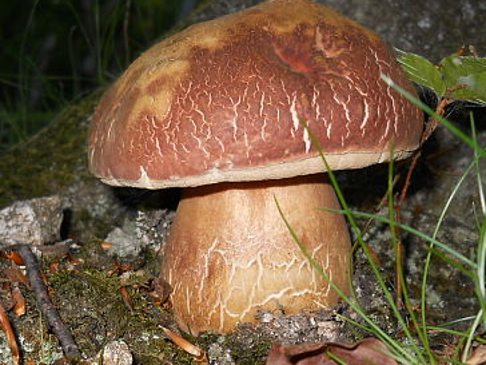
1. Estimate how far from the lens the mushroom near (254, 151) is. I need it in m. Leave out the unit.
0.222
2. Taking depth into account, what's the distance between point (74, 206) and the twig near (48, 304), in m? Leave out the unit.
0.113
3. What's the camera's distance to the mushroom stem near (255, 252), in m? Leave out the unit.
0.269
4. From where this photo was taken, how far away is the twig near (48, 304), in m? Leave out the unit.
0.246
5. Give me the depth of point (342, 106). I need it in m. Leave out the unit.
0.229
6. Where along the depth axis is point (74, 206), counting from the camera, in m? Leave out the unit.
0.350
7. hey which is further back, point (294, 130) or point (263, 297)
point (263, 297)
